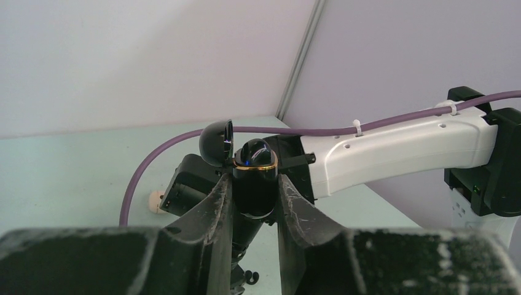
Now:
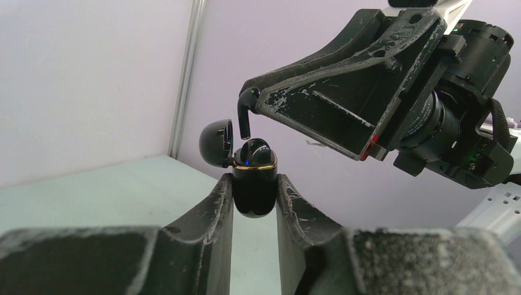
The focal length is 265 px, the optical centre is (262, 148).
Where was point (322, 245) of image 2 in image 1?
on the gripper
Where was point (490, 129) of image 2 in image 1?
out of view
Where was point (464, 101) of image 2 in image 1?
out of view
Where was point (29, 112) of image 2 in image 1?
[192, 71]
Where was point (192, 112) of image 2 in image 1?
[304, 80]
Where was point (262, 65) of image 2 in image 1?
[380, 45]
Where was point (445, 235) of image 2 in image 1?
on the gripper
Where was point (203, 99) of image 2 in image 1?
[315, 70]
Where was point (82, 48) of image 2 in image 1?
[231, 23]
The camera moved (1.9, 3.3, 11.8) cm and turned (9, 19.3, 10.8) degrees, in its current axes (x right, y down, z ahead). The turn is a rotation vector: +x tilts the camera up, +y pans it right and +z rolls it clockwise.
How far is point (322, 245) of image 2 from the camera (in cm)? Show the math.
Match in image 1: it moves with the camera, so can't triangulate
Depth ≈ 4.3 cm
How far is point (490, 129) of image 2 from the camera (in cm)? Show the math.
Match in image 1: out of view, so can't triangulate
Depth ≈ 25.3 cm
